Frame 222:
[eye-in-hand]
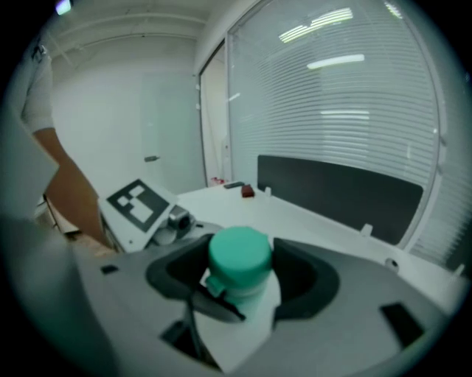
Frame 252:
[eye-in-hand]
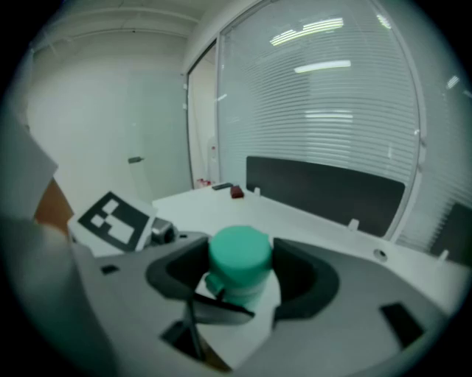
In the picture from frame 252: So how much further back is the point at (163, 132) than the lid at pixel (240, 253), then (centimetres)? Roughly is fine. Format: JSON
{"estimate_cm": 128}

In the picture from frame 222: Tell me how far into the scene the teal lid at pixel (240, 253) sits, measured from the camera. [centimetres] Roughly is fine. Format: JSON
{"estimate_cm": 8}

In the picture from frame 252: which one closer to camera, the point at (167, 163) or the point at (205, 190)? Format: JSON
{"estimate": "point at (205, 190)"}

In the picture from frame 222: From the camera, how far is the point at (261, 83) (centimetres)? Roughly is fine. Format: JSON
{"estimate_cm": 56}

